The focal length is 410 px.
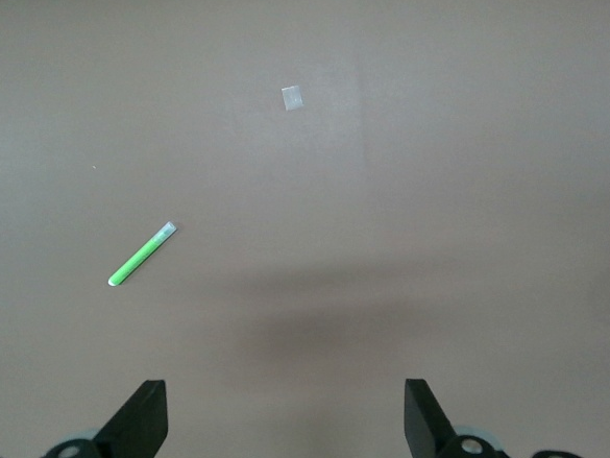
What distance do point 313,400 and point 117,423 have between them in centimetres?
54.0

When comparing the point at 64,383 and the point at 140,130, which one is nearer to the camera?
the point at 140,130

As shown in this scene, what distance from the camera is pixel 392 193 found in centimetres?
56.6

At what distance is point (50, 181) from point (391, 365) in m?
0.571

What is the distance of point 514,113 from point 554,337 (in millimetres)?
328

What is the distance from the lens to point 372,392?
0.605 metres

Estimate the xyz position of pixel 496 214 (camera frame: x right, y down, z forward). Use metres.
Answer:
(0.269, -0.020, 0.561)

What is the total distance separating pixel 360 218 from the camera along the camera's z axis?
0.574 meters

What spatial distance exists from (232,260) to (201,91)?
0.241 meters

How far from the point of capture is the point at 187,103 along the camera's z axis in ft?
1.862

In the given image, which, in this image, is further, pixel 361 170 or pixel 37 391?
pixel 37 391

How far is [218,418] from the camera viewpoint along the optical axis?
62.6 cm

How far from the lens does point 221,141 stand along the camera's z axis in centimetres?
57.1

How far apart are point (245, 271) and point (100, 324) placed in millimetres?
242

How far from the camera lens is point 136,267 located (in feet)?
1.963

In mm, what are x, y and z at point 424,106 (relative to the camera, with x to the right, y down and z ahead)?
(163, -166, 549)

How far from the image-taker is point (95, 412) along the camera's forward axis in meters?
0.636

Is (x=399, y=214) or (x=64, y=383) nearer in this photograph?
(x=399, y=214)

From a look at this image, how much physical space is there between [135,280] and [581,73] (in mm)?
688

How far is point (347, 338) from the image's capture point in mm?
597

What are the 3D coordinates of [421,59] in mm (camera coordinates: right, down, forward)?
(157, -227, 542)
